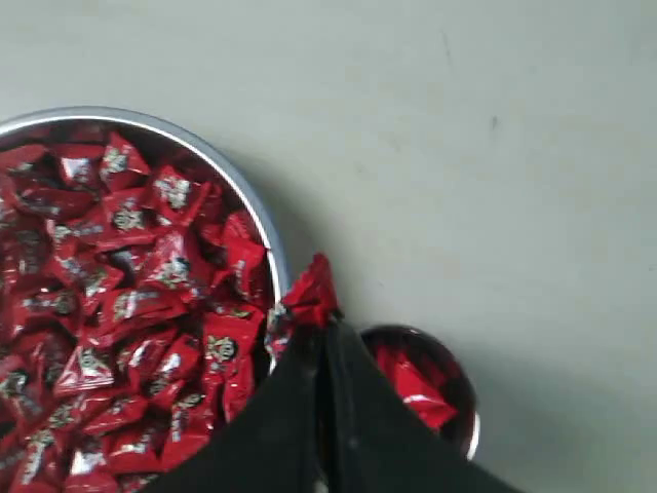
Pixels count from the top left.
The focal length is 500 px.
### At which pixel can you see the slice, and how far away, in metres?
slice not visible

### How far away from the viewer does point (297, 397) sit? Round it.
0.08m

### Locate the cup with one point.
(467, 406)

